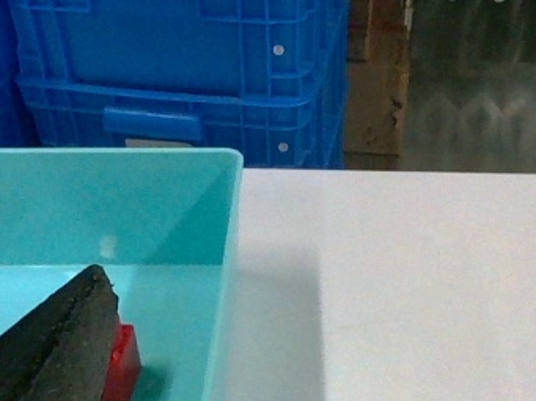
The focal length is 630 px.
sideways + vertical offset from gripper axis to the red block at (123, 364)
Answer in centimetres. 11.8 centimetres left, 20.6 centimetres down
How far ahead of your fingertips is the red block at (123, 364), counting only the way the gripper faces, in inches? 7.1 inches
